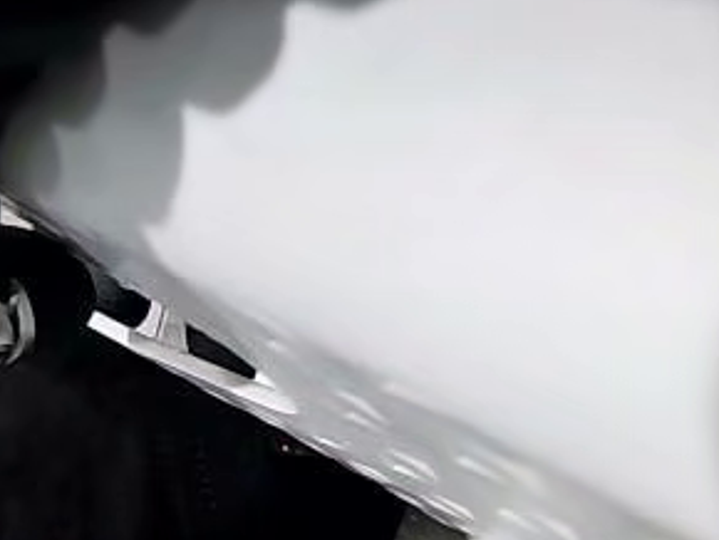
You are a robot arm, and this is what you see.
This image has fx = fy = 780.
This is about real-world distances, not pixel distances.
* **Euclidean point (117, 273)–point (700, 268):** 60 mm.
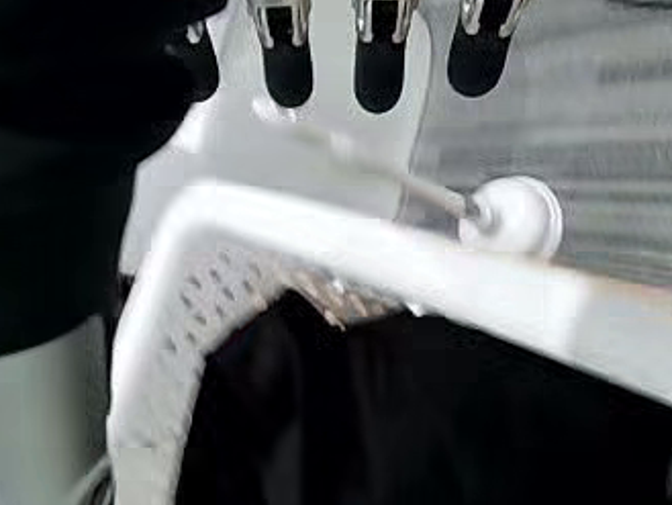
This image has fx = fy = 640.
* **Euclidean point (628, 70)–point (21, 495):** 761 mm.
